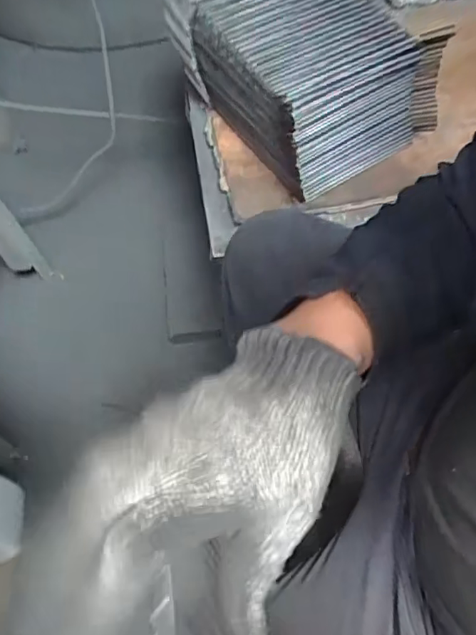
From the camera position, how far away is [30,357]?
119.8cm

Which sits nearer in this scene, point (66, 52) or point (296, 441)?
point (296, 441)

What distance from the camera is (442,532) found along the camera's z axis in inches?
14.71

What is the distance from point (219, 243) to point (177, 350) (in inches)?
24.24

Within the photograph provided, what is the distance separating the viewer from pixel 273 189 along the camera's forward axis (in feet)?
2.451

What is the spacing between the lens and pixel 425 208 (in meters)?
0.392

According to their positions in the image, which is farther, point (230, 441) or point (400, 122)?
point (400, 122)

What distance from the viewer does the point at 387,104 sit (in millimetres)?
700

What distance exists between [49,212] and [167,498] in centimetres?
116.8

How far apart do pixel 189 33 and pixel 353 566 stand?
2.153 ft

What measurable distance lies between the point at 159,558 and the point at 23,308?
3.576 ft

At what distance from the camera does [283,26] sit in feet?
2.287

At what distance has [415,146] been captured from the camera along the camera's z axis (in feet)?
2.506

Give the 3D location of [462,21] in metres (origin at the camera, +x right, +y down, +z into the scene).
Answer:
(0.356, -0.466, 0.896)

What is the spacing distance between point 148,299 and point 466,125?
31.39 inches

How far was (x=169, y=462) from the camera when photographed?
25.0 cm

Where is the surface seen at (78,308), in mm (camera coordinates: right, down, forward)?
(-355, -17, 1286)

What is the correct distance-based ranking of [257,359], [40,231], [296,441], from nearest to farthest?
[296,441], [257,359], [40,231]

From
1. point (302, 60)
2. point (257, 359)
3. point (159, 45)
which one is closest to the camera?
point (257, 359)

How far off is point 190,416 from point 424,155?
0.636m

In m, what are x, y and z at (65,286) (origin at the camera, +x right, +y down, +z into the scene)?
(-0.382, -0.066, 1.289)

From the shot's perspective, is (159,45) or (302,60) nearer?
(302,60)

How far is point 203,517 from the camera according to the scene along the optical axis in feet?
0.768
